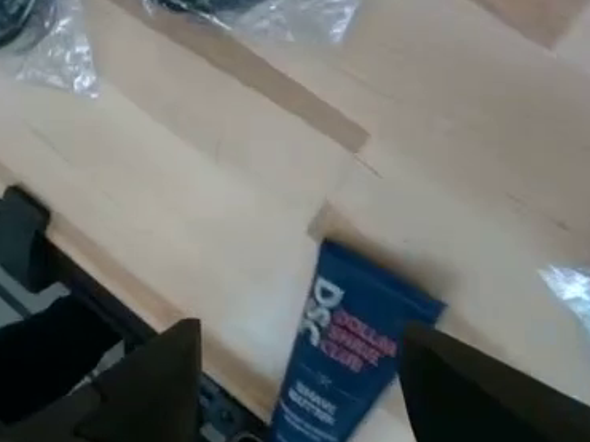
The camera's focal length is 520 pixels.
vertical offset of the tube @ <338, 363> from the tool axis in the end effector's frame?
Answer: 4.4 cm down
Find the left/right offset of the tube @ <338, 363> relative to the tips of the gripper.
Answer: 2.0 cm right
